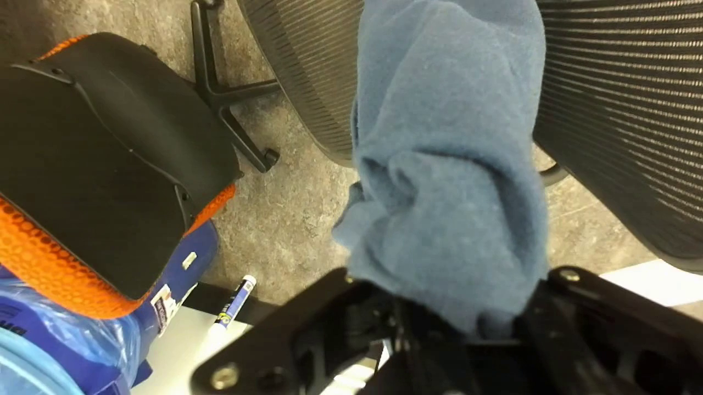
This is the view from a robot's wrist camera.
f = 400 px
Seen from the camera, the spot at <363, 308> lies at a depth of 118 mm.
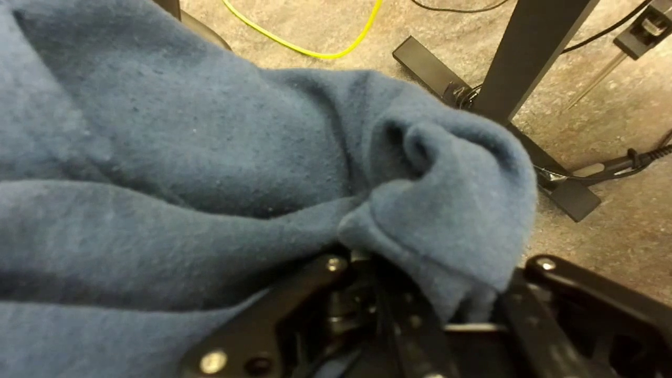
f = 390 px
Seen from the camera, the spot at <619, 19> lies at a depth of 951 mm.
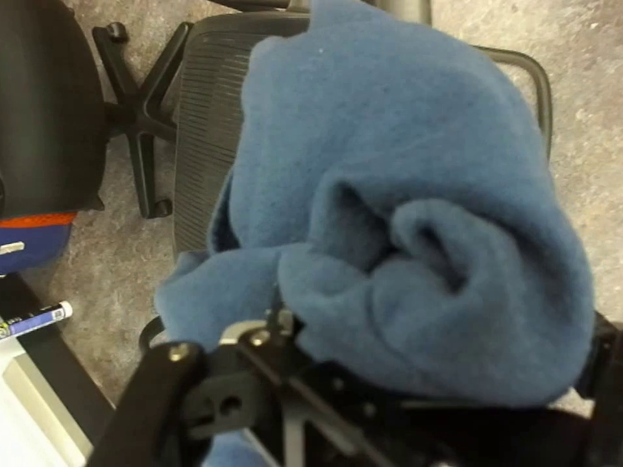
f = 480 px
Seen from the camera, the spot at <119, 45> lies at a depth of 1505 mm.
